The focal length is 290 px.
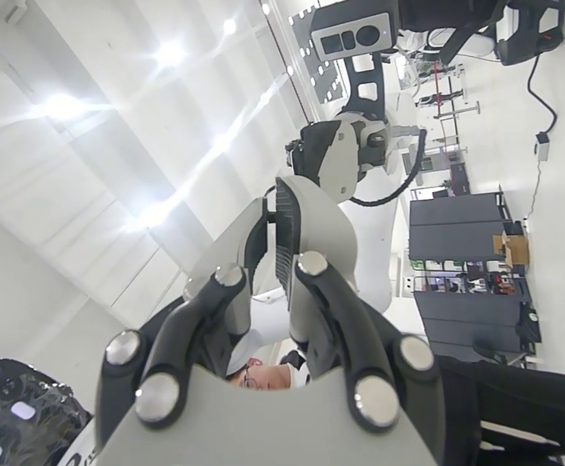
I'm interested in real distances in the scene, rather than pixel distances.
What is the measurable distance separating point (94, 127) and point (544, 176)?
217.92 inches

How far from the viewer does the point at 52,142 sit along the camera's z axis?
3607mm

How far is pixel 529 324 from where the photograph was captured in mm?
4015

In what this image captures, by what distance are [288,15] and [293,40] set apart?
0.537m

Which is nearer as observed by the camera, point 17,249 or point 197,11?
point 17,249

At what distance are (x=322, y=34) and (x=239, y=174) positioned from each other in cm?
605.7

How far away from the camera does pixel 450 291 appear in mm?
4535

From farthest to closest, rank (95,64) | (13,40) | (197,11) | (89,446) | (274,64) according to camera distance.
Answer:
(274,64) → (197,11) → (95,64) → (13,40) → (89,446)

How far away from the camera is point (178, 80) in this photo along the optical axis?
4.781 m

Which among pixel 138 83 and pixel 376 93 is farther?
pixel 138 83

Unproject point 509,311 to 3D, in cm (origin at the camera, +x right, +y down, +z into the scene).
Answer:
(301.4, 99.9, 415.1)

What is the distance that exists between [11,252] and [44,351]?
1.433 meters

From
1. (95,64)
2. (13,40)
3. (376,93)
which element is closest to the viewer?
(376,93)

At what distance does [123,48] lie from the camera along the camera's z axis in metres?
4.035

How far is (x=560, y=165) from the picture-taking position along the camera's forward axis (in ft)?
7.962

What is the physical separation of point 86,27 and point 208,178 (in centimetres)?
297.1

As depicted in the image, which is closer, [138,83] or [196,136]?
[138,83]

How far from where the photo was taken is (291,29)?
634.0 centimetres

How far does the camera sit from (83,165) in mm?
3922

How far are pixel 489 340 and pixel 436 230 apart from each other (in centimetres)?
161.3

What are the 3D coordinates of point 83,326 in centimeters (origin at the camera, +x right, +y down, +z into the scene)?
(-297.9, 135.7, 436.0)

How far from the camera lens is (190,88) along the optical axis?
16.277ft

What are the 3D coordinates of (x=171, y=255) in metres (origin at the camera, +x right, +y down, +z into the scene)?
(-2.021, 0.373, 5.198)
